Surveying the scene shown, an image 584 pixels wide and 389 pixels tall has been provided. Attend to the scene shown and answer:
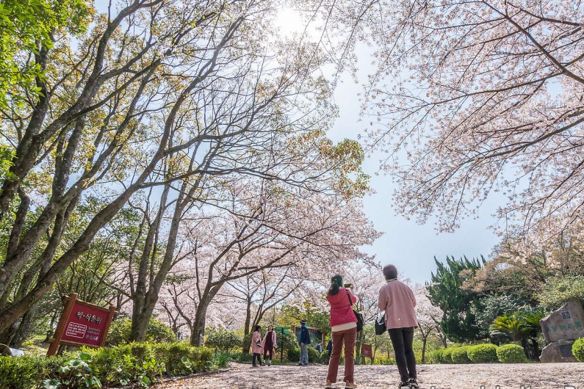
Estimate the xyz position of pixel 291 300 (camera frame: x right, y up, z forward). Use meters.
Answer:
(0.01, -6.44, 20.70)

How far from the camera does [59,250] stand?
14.0m

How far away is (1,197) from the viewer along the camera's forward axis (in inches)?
217

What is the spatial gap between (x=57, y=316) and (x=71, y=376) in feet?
70.0

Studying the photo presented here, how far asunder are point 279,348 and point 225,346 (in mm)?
3092

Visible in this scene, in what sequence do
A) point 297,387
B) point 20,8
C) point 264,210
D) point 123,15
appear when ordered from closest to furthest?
point 20,8
point 297,387
point 123,15
point 264,210

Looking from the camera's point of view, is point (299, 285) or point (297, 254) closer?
point (297, 254)

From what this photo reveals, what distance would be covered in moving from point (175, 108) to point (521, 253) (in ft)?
30.8

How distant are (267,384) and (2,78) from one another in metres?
6.38

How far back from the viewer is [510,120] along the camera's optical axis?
6769 millimetres

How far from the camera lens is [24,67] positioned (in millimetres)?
6485

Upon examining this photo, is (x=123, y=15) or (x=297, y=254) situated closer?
(x=123, y=15)

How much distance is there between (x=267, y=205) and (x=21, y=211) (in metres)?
6.75

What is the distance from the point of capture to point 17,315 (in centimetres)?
567

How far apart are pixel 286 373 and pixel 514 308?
1555cm

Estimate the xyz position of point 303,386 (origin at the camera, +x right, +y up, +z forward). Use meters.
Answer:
(0.21, -3.13, 5.57)

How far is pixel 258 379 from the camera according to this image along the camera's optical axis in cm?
792

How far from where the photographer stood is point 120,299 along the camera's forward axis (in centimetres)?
1868

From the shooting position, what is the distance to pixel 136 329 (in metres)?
8.97

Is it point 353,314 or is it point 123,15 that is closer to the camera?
point 353,314

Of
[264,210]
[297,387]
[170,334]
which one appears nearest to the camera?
[297,387]

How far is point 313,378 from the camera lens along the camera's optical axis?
7120 millimetres

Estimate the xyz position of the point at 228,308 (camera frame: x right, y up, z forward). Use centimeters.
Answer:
(-503, -925, 2802)
